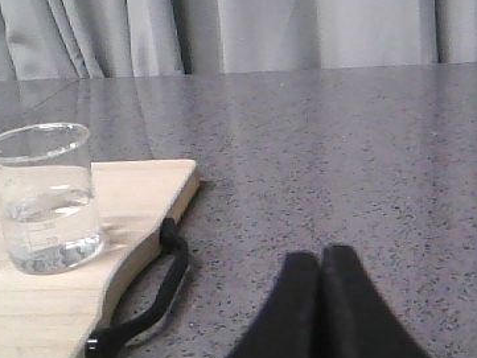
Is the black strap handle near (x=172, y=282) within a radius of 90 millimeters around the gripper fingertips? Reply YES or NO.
NO
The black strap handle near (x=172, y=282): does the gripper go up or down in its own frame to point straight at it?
down
